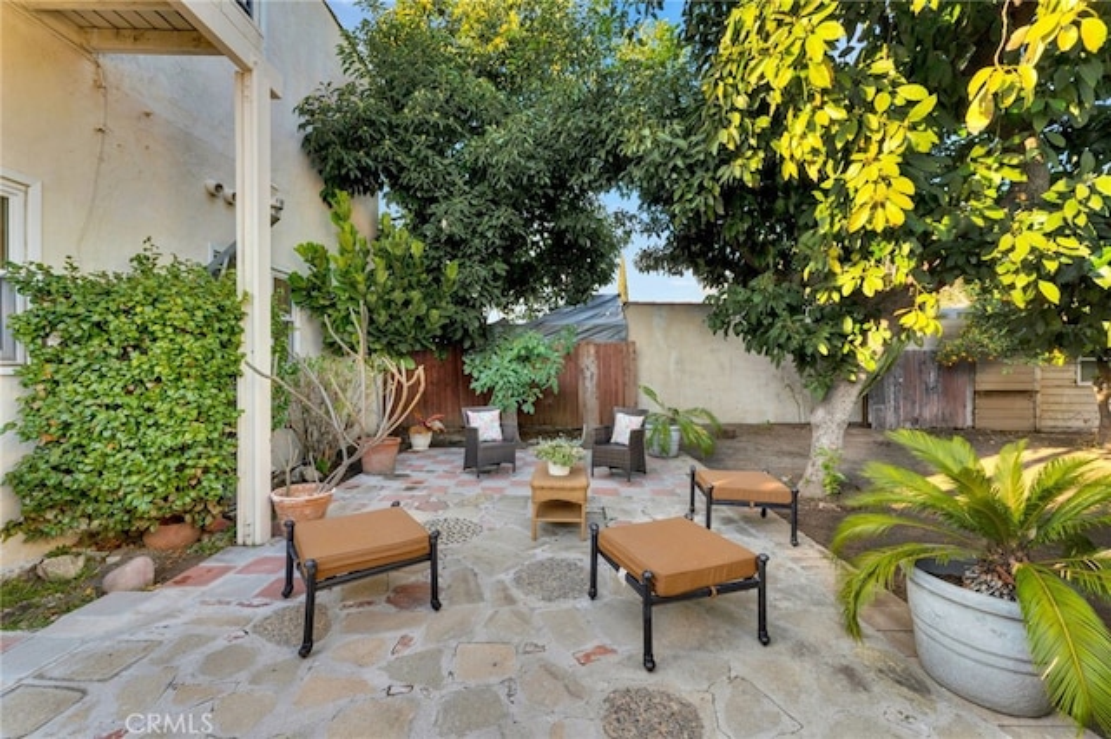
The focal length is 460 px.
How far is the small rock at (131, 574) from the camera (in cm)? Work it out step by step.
Edge pixels: (102, 579), (155, 573)
True size ≈ 35.6 cm
Apparent size = sqrt((155 - 102)^2 + (579 - 573)^2) = 53 px
Distance from the camera = focal length * true size / apparent size = 460 * 35.6 / 53 = 309.0 cm
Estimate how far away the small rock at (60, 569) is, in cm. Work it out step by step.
Edge pixels: (35, 569), (84, 566)
True size ≈ 34.2 cm
Apparent size = sqrt((84 - 35)^2 + (569 - 566)^2) = 49 px
Distance from the camera = focal length * true size / apparent size = 460 * 34.2 / 49 = 321.1 cm
